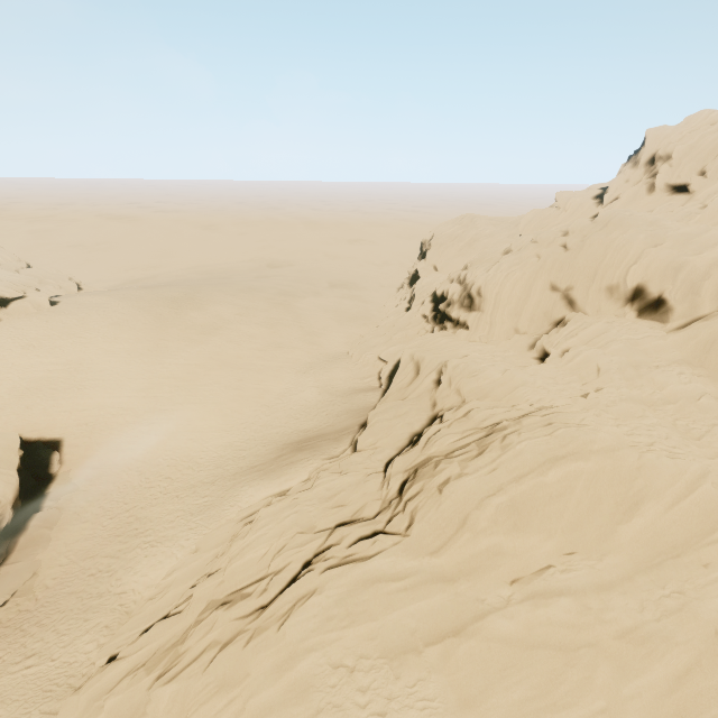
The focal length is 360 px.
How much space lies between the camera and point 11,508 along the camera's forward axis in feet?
71.7

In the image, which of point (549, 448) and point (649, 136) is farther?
point (649, 136)

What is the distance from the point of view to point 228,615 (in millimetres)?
13672

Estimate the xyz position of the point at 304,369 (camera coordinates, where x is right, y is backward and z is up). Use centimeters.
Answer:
(-620, -4091, -121)

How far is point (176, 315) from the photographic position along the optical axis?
143 ft

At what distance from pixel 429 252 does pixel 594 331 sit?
36.6 meters

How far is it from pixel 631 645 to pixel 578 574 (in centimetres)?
224

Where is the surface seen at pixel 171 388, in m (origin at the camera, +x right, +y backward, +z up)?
(-17.73, -33.88, -2.81)

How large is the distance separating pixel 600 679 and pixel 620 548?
401cm

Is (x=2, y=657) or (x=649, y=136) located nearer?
(x=2, y=657)

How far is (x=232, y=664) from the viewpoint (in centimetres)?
1157

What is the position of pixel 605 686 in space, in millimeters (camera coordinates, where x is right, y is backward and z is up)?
(7427, -10828, -9864)

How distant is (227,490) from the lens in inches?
1014

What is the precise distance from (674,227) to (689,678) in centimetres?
2551

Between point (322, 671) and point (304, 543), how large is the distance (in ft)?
17.9

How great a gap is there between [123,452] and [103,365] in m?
10.8

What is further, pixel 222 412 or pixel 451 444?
pixel 222 412

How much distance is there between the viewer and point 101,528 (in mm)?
23672

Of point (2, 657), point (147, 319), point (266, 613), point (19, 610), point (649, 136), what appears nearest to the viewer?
point (266, 613)

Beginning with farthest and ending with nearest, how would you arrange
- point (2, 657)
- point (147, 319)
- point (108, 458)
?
point (147, 319), point (108, 458), point (2, 657)

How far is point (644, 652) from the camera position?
11.0m

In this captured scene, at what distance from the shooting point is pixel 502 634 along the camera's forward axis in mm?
11086

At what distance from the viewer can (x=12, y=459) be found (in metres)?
22.8
